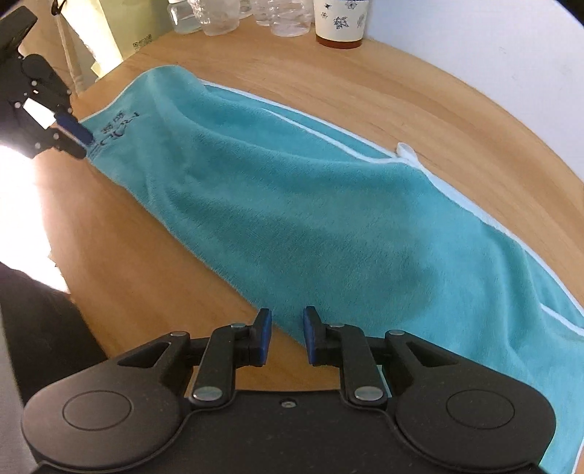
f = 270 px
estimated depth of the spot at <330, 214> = 21.3 centimetres
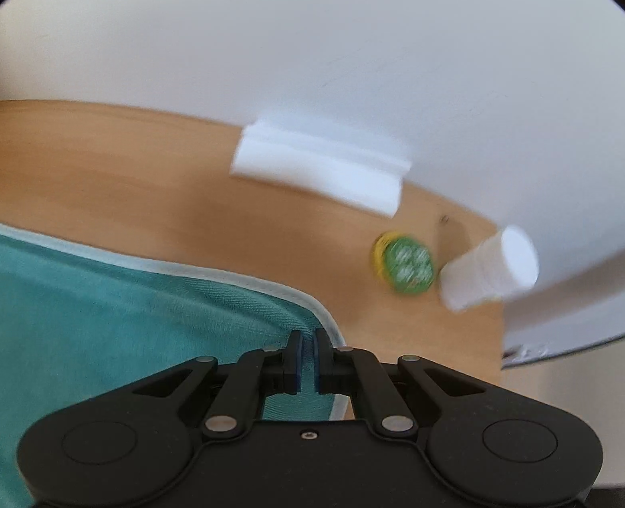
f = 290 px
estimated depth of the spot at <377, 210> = 21.1 centimetres
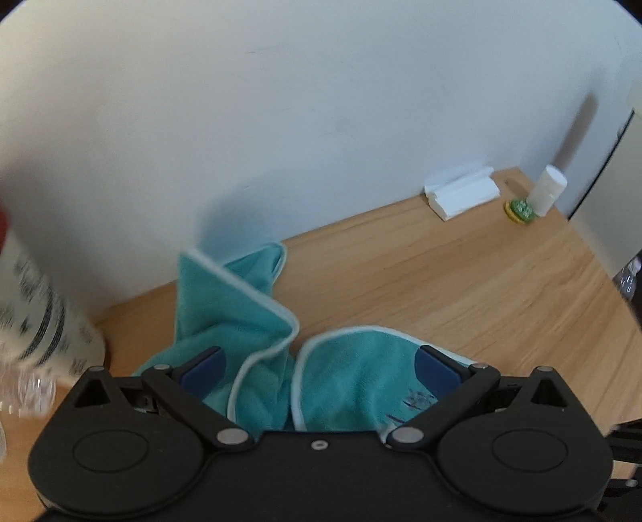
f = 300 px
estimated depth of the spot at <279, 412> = 19.4 centimetres
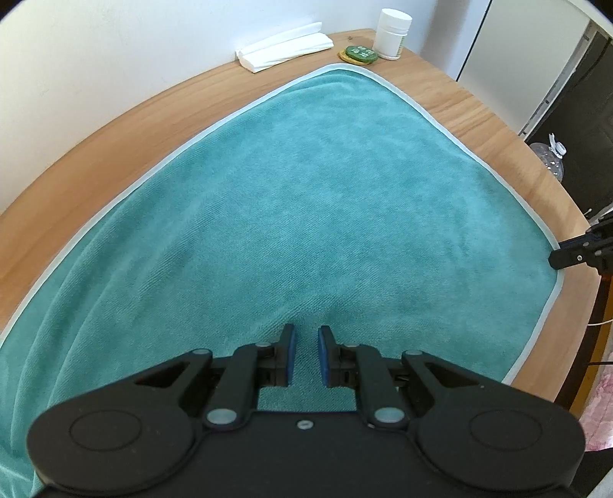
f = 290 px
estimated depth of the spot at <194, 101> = 25.0 centimetres
